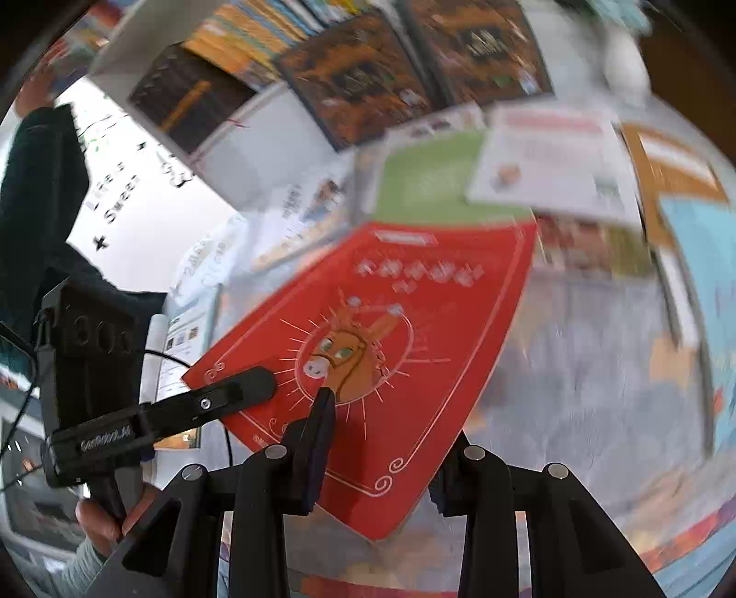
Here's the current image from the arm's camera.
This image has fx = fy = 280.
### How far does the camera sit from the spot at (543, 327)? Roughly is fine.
Its depth is about 18cm.

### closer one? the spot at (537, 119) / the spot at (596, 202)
The spot at (596, 202), I think.

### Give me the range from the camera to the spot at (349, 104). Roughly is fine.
It's roughly 37cm from the lens.

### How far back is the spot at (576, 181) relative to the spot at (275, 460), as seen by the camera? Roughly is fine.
Approximately 11cm.

